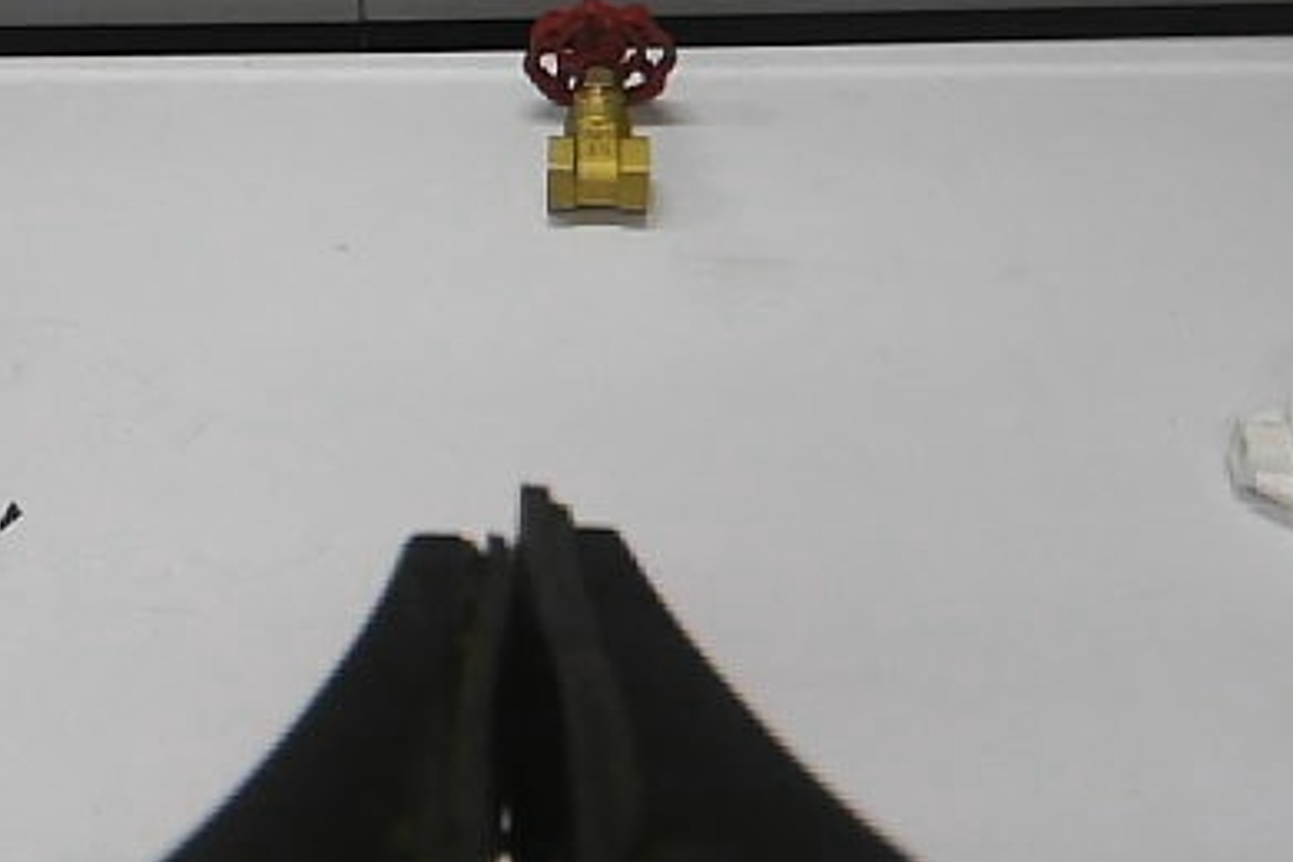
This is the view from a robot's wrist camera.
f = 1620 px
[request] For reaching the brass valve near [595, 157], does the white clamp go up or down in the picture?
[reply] up
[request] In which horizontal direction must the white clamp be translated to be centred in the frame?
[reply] left
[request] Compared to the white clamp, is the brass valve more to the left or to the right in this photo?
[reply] left
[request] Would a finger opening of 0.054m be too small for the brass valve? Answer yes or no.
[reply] No.
